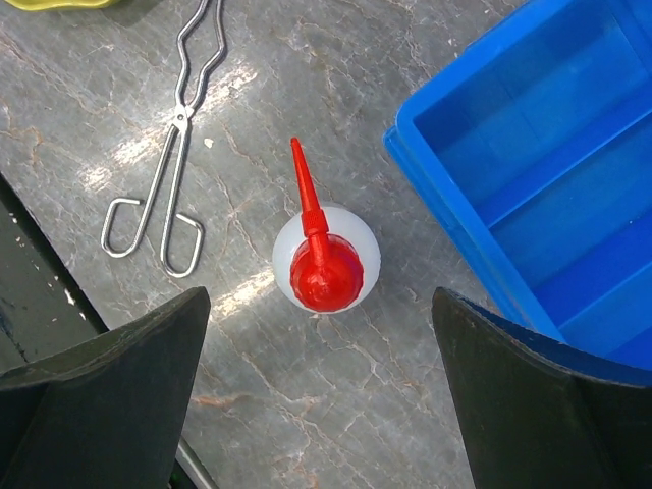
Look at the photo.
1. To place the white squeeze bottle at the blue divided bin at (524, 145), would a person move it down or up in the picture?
up
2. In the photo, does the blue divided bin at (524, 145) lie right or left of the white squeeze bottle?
right
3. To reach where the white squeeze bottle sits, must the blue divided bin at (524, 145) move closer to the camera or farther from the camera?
closer
